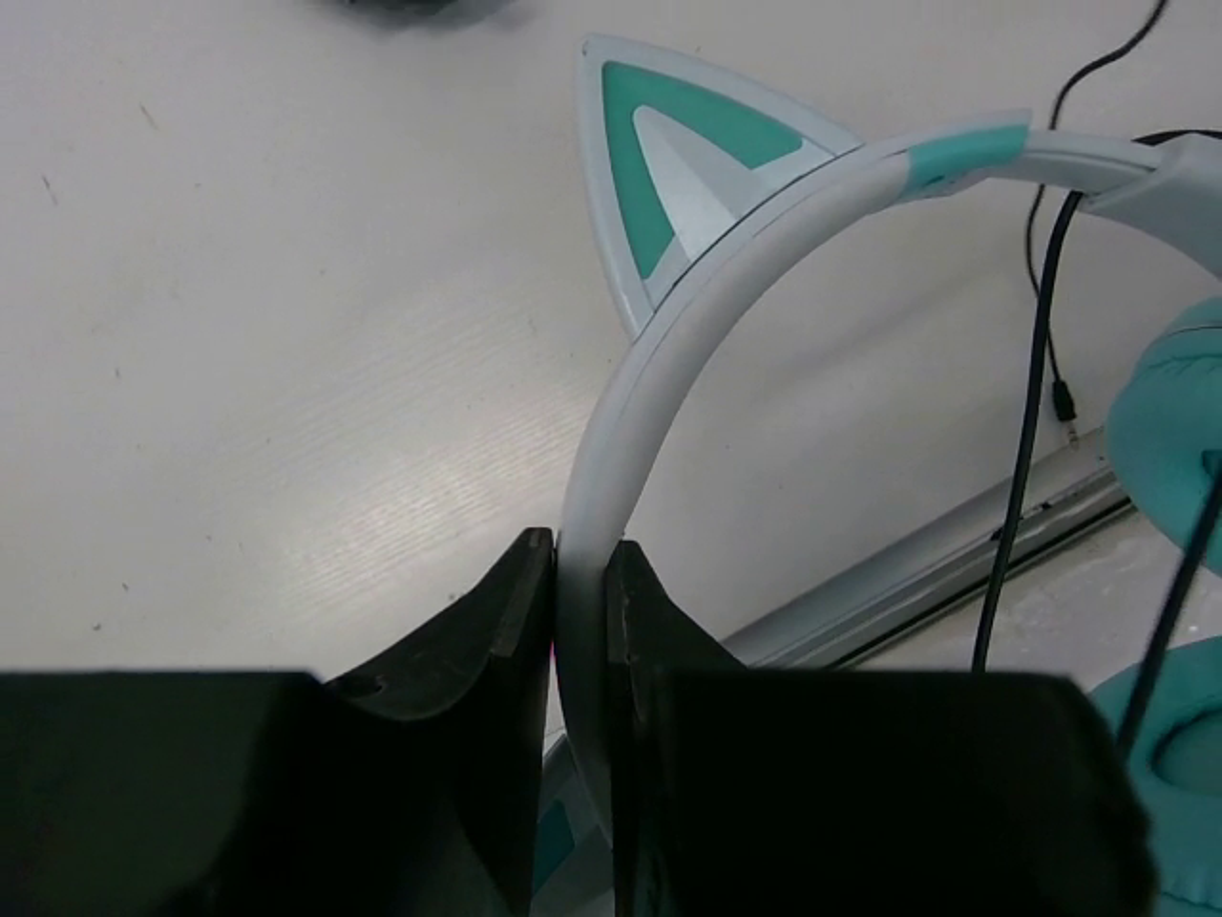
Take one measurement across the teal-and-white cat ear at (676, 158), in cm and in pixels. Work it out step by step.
Actual size ~ 3.9 cm
Opposite edges: (582, 47), (733, 225)
Size in the image = sqrt((733 - 582)**2 + (225 - 47)**2) = 233 px
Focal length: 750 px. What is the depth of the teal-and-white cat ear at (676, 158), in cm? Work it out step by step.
Distance = focal length * actual size / size in the image = 750 * 3.9 / 233 = 12.6 cm
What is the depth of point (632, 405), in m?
0.130
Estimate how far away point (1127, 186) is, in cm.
13.8
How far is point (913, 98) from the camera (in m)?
0.373
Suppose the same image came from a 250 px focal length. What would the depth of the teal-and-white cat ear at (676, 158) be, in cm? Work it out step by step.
Distance = focal length * actual size / size in the image = 250 * 3.9 / 233 = 4.2 cm
